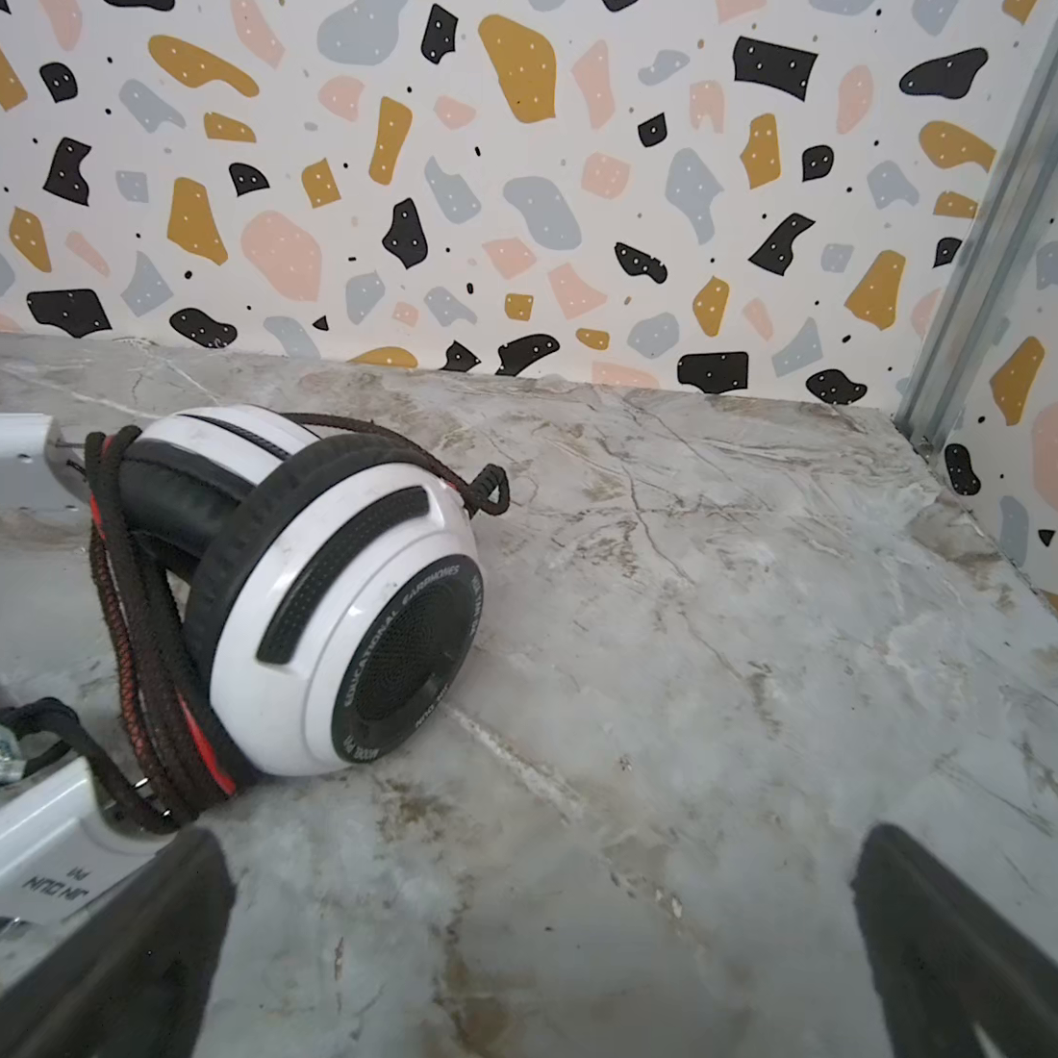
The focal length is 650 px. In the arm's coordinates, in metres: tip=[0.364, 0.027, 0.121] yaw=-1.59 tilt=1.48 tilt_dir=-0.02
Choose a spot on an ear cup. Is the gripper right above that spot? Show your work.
Ear cup: pixel (331, 458)
Spot straight below the gripper: below the image
Offset right in the image: about -0.061 m
Offset up in the image: about 0.115 m
Image right, in the arm's axes = (cos(yaw), sin(yaw)) = (cos(-1.59), sin(-1.59)) = (-0.019, -1.000)
Image up, in the arm's axes = (-sin(yaw), cos(yaw)) = (1.000, -0.019)
Move = offset right * image right + offset up * image up = -0.061 * (-0.019, -1.000) + 0.115 * (1.000, -0.019) = (0.116, 0.059) m
New position = tip + move = (0.364, 0.027) + (0.116, 0.059) = (0.480, 0.086) m
Distance to move = sqrt(0.116^2 + 0.059^2) = 0.130 m
Lined up (within 0.02 m)? 0.130 >= 0.02, so no
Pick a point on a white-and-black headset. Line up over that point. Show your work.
White-and-black headset: pixel (312, 534)
Spot straight below the gripper: below the image
Offset right in the image: about -0.060 m
Offset up in the image: about 0.089 m
Image right, in the arm's axes = (cos(yaw), sin(yaw)) = (cos(-1.59), sin(-1.59)) = (-0.019, -1.000)
Image up, in the arm's axes = (-sin(yaw), cos(yaw)) = (1.000, -0.019)
Move = offset right * image right + offset up * image up = -0.060 * (-0.019, -1.000) + 0.089 * (1.000, -0.019) = (0.090, 0.058) m
New position = tip + move = (0.364, 0.027) + (0.090, 0.058) = (0.454, 0.085) m
Distance to move = sqrt(0.090^2 + 0.058^2) = 0.107 m
Lined up already (within 0.02 m)? 0.107 >= 0.02, so no
